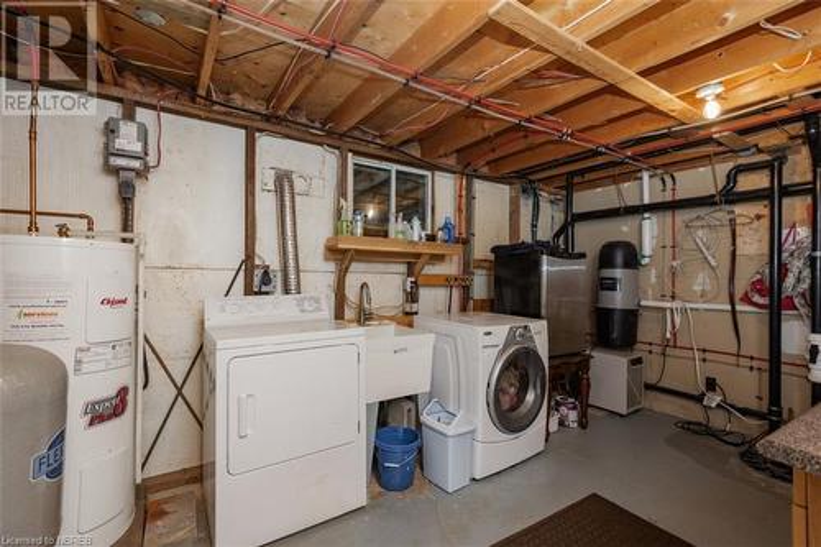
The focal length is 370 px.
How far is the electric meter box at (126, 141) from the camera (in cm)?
204.9
